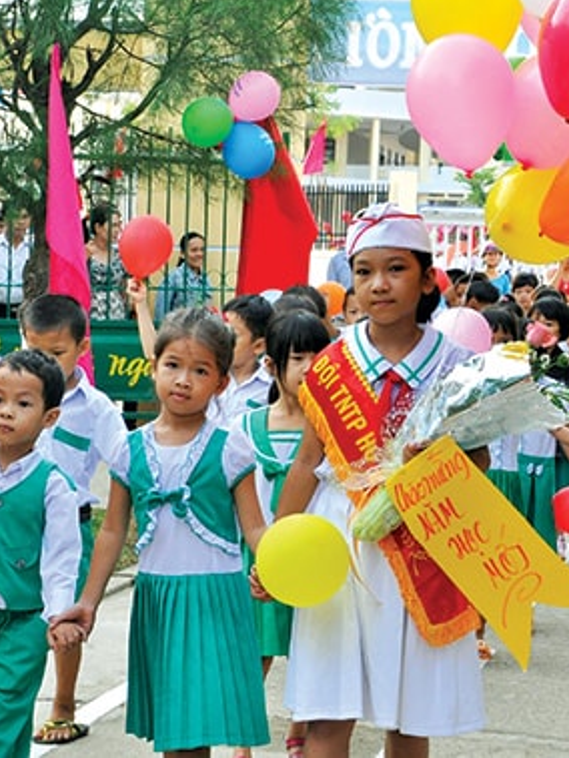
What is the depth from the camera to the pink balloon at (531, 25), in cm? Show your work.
Edge pixels: (525, 10), (534, 45)
Real span across the view ≈ 12.2 cm
Span in pixels = √((534 − 525)² + (45 − 10)²) = 36 px
Focal length ≈ 1830 px
Depth = focal length × real span ÷ span in pixels = 1830 × 12.2 ÷ 36 = 620.2 cm
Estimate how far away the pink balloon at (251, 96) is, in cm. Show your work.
Edge pixels: (228, 96), (281, 96)
Real span across the view ≈ 30.6 cm
Span in pixels = 281 − 228 = 53 px
Depth = focal length × real span ÷ span in pixels = 1830 × 30.6 ÷ 53 = 1056.6 cm
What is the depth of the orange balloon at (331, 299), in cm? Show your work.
Edge pixels: (331, 281), (331, 317)
Real span across the view ≈ 20.6 cm
Span in pixels = 317 − 281 = 36 px
Depth = focal length × real span ÷ span in pixels = 1830 × 20.6 ÷ 36 = 1047.2 cm
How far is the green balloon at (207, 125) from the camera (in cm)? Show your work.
Edge pixels: (181, 122), (234, 122)
Real span across the view ≈ 30.3 cm
Span in pixels = 234 − 181 = 53 px
Depth = focal length × real span ÷ span in pixels = 1830 × 30.3 ÷ 53 = 1046.2 cm
